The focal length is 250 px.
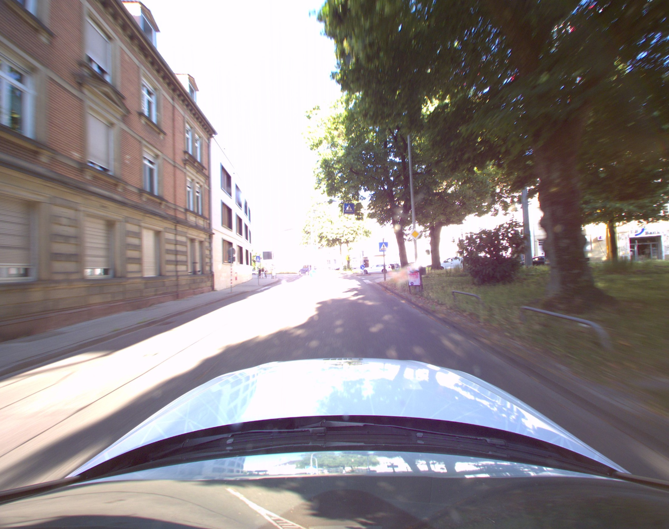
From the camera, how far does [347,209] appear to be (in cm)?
1869

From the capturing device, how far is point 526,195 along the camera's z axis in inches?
264

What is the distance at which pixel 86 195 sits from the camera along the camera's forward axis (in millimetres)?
8269

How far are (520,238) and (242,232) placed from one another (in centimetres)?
2519

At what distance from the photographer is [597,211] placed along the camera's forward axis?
686 inches

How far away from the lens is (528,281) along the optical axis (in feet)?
28.4

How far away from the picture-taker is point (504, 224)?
1008 cm

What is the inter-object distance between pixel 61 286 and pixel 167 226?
19.9ft

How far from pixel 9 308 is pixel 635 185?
16.9m

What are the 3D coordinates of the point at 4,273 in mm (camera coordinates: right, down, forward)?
(-8401, 262, 6277)

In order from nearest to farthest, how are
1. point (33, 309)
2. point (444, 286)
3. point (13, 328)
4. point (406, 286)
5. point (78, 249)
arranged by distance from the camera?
point (13, 328) → point (33, 309) → point (78, 249) → point (444, 286) → point (406, 286)

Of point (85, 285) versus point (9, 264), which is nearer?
point (9, 264)

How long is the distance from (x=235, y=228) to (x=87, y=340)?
62.8 ft

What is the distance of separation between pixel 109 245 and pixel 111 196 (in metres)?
1.80

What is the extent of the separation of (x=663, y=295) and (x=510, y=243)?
4773 millimetres

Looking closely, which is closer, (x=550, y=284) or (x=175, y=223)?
(x=550, y=284)

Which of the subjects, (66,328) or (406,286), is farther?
(406,286)

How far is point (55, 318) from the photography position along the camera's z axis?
712 cm

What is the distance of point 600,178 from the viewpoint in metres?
6.66

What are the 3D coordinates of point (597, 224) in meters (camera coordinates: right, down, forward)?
(17.97, -2.64, 17.40)

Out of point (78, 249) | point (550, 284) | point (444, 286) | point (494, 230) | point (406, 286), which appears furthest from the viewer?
point (406, 286)

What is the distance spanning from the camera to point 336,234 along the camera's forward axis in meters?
43.4

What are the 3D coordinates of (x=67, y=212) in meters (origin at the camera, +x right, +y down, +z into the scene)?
(-8.29, -1.51, 7.64)
